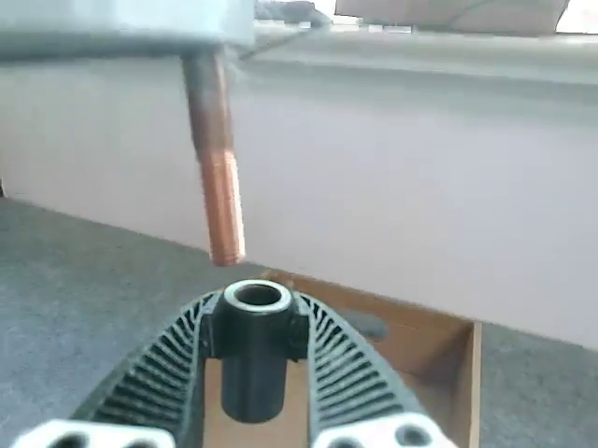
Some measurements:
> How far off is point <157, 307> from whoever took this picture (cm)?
I'd say 43.6 cm.
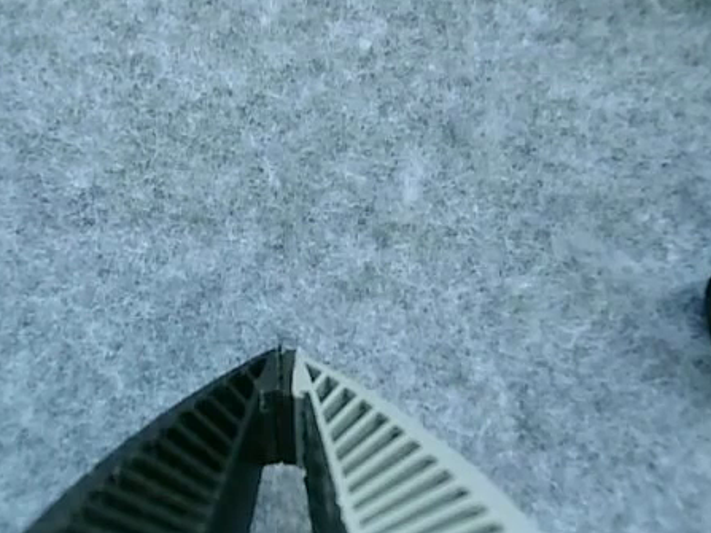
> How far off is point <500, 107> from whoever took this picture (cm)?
I'd say 12.7 cm.
